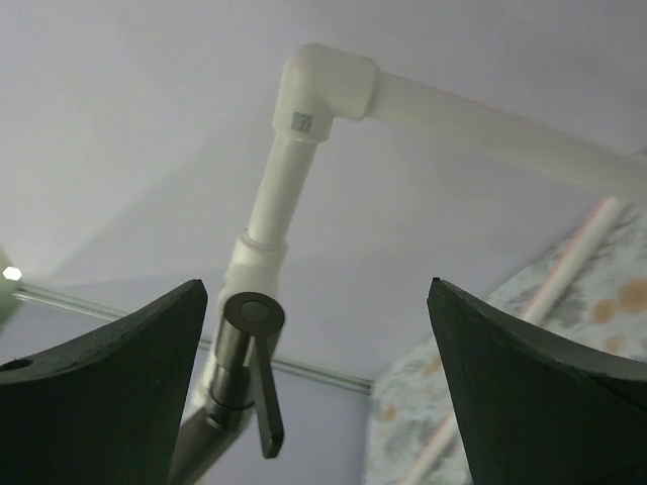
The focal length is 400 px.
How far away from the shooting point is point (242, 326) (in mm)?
176

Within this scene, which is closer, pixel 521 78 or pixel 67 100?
pixel 521 78

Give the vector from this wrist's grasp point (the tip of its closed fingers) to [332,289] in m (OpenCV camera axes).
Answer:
(0.022, 0.070, 0.612)

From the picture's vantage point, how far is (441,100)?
0.209 meters

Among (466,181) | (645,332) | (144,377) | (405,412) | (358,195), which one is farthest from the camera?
(405,412)

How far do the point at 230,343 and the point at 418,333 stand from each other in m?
0.716

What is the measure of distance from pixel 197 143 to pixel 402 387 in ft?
2.177

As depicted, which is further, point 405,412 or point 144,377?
point 405,412

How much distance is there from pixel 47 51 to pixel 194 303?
495mm

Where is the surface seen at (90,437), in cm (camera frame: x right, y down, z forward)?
(-4.5, 3.7, 7.6)

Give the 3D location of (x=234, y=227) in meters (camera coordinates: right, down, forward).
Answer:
(-0.147, -0.027, 0.666)

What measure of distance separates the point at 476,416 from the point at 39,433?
9.9 cm

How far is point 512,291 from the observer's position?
23.82 inches

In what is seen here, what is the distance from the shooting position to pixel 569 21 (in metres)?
0.344

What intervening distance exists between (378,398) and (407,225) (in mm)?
576

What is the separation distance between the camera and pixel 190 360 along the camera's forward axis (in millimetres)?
134

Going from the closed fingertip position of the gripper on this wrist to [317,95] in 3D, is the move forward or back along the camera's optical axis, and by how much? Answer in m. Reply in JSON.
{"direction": "forward", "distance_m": 0.053}

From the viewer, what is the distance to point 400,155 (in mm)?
490

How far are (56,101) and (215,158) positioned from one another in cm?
22.0

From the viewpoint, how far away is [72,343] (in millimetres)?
90

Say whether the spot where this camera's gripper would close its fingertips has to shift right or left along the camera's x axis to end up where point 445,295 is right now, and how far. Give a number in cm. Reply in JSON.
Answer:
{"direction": "right", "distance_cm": 4.4}

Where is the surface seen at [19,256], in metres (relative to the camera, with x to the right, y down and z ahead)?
(-0.684, 0.028, 0.886)

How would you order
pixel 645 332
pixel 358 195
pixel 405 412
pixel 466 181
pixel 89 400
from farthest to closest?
pixel 405 412 > pixel 358 195 > pixel 466 181 > pixel 645 332 > pixel 89 400

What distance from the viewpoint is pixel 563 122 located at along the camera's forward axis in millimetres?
416

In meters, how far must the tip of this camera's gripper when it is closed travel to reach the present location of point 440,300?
0.045

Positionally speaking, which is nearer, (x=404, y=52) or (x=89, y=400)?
(x=89, y=400)

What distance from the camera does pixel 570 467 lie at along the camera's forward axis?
7.1cm
